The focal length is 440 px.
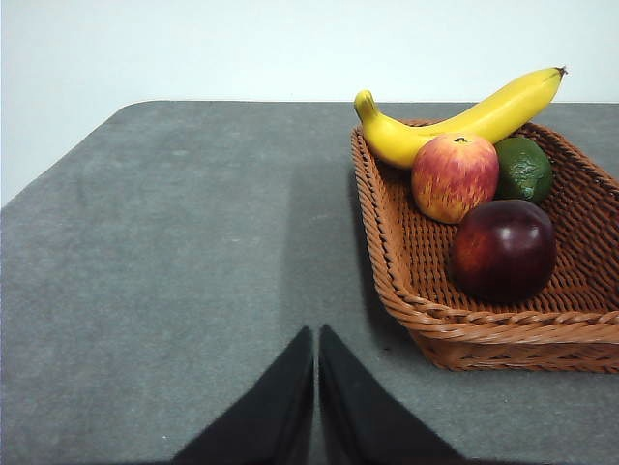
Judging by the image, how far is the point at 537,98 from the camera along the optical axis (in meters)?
0.39

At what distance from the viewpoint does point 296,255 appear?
13.91 inches

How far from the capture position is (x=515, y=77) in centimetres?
69.5

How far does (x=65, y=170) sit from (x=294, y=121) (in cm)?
29.7

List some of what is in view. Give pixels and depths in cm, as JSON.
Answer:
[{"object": "plum", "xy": [503, 248], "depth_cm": 26.4}, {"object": "red-yellow apple", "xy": [454, 176], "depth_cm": 34.0}, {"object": "brown wicker basket", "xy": [464, 330], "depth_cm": 20.5}, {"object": "banana", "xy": [464, 120], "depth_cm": 40.3}, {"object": "green fruit", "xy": [522, 168], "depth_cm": 36.5}]

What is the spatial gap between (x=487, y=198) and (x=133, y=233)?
0.30 m

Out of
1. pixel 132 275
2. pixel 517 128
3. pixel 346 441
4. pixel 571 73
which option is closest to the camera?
pixel 346 441

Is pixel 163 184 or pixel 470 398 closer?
pixel 470 398

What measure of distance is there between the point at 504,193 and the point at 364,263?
0.14 meters

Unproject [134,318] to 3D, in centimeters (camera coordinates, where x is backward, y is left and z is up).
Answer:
(-29.1, 12.0, -5.6)

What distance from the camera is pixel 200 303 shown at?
11.98 inches

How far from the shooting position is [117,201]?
0.42 meters

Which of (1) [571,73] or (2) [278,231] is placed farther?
(1) [571,73]

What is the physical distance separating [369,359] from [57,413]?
0.17 m

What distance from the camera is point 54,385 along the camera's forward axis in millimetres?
247

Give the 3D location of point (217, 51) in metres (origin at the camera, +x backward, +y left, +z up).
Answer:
(-0.659, 0.149, 0.271)

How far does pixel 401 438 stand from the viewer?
71mm

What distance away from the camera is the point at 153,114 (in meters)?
0.64
